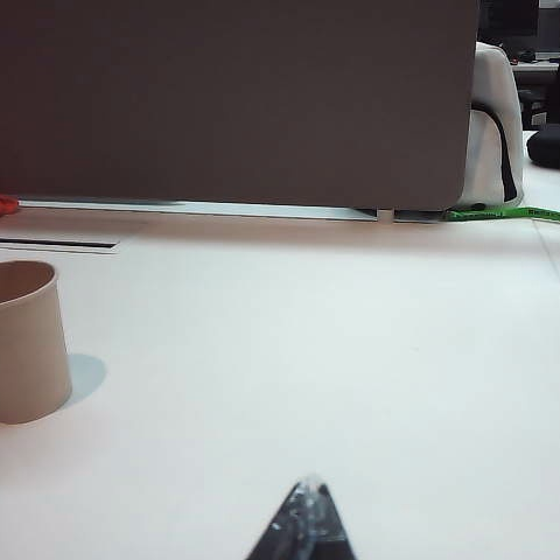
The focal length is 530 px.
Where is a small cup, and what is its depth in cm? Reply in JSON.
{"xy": [25, 378], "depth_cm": 35.2}
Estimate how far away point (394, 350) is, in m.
0.445
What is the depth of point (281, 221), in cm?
74.2
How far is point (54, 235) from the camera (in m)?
0.688
